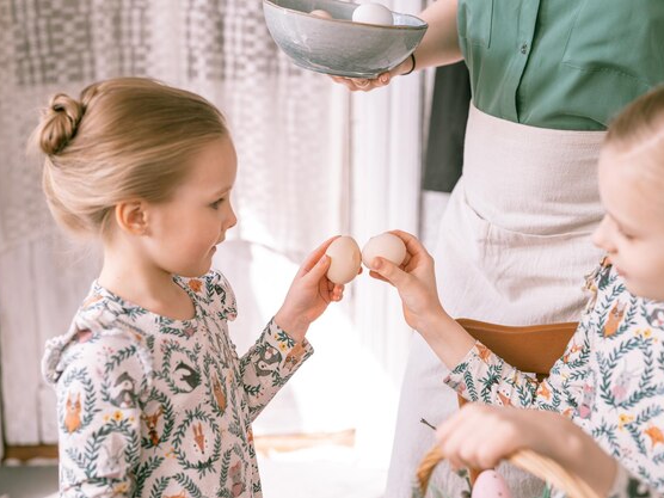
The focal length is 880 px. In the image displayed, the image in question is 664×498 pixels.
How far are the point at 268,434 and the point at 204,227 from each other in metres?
1.67

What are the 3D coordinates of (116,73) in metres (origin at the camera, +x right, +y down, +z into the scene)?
(-0.57, -0.46, 2.33)

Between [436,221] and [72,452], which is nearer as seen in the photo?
[72,452]

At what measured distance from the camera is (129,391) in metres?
1.05

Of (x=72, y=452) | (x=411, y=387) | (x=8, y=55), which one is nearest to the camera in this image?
(x=72, y=452)

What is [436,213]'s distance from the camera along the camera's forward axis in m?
2.48

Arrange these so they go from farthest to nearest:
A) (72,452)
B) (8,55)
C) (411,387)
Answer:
(8,55) → (411,387) → (72,452)

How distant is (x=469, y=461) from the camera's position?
0.88 metres

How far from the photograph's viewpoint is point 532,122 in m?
1.45

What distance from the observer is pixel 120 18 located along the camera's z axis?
2.29 metres

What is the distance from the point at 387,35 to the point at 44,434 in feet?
5.90

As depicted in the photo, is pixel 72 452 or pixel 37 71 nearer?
pixel 72 452

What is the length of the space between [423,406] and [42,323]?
4.47ft

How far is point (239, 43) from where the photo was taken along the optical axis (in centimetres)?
233

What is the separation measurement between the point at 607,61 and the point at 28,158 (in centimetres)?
159

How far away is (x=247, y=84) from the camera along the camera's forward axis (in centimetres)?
237

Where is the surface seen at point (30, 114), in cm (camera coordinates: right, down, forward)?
(-79, -36, 232)

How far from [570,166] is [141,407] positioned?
2.57 feet

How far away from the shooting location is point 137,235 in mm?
1149

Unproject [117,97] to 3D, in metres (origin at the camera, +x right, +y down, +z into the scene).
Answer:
(-0.27, -0.19, 1.11)

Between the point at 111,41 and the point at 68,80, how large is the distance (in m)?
0.15

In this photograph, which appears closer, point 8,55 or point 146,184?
point 146,184

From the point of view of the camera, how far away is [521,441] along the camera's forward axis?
85 cm
